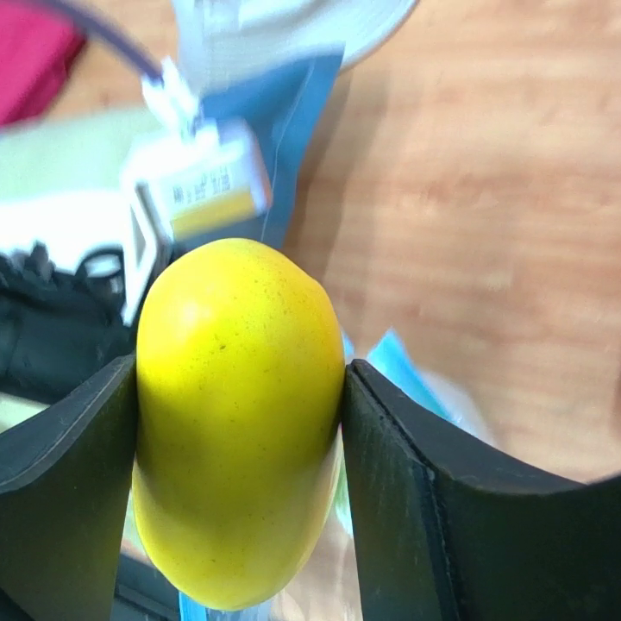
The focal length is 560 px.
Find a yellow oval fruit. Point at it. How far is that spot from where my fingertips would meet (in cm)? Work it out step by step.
Where the fingertips would meet: at (233, 372), depth ≈ 14.9 cm
Yellow oval fruit: at (237, 335), depth ≈ 11.8 cm
Ahead = object depth − fingertip depth = 11.8 − 14.9 = -3.1 cm
Right of the fingertips ≈ 0.1 cm
Down from the fingertips ≈ -1.2 cm
Total distance = √(ahead² + right² + down²) = √((-3.1)² + 0.1² + (-1.2)²) = 3.3 cm
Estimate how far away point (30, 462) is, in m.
0.082
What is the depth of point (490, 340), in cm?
41.9
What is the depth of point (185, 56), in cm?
58.0
